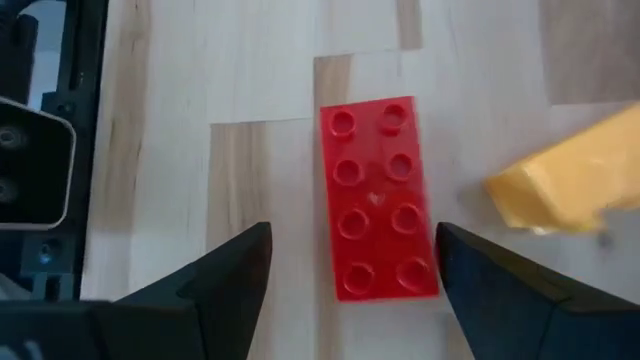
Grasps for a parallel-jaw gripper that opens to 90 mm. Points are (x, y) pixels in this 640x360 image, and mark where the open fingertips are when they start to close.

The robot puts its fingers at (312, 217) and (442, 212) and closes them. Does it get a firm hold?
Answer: Yes

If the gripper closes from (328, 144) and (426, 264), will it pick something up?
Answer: No

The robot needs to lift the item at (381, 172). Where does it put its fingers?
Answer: [[300, 210], [454, 193]]

